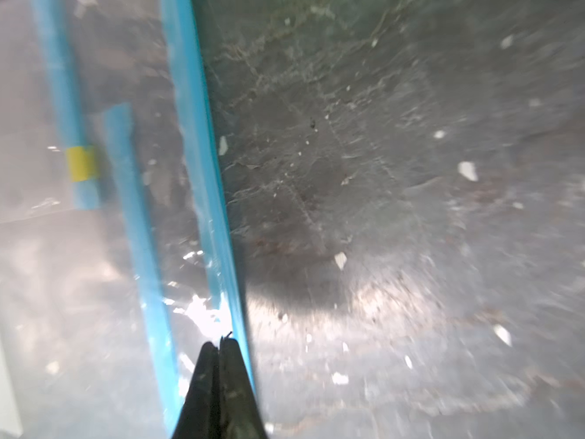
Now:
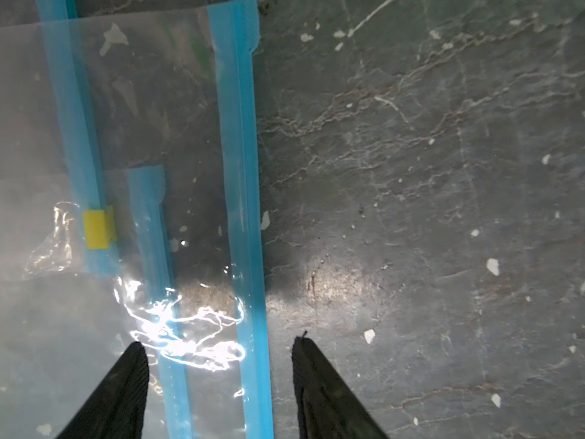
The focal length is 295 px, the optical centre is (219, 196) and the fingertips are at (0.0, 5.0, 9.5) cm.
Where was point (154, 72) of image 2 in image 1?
[118, 23]
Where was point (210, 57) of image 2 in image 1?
out of view
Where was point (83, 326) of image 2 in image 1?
[77, 259]
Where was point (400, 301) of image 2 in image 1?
[368, 219]
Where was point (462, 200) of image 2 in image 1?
[419, 100]
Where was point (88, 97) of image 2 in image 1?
[68, 54]
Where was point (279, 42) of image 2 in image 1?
out of view
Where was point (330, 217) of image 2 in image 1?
[283, 135]
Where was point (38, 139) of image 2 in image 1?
[36, 96]
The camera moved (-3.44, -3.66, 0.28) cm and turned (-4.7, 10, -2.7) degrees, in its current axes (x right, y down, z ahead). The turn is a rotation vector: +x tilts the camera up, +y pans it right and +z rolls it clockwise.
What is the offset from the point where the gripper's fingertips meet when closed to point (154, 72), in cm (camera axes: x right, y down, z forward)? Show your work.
Match in image 1: (118, 23)
Lens distortion: small
Corrected for the turn = (118, 23) rotated by (4.7, -10, 2.7) degrees = (59, -34)
Parallax in y = -34 − 72 = -106 px
Pixels from centre = -34 − 196 = -230 px
Depth = (focal length × move down − pixels from centre × move ahead) / parallax = (295 × (-3.66) − (-230) × 0.28) / (-106) = (-1079.7 − (-64.4)) / (-106) = -1015.3 / (-106) = 9.6 cm
Right of the camera ≈ -2.1 cm
Down from the camera ≈ -3.8 cm
From the fingertips = (right, down, depth) − fingertips = (-2.1, -3.8, 9.6) − (0.0, 5.0, 9.5) = (-2.1, -8.8, 0.1) cm
If I closed now, would that point be between the fingertips? no
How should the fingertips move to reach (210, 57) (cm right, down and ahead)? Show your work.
Match in image 1: out of view, so can't triangulate
Depth ≈ 9.8 cm
Right of the camera ≈ -0.3 cm
Down from the camera ≈ -4.3 cm
From the fingertips = (right, down, depth) − fingertips = (-0.3, -4.3, 9.8) − (0.0, 5.0, 9.5) = (-0.3, -9.3, 0.3) cm
If I closed now, would that point be between the fingertips? no
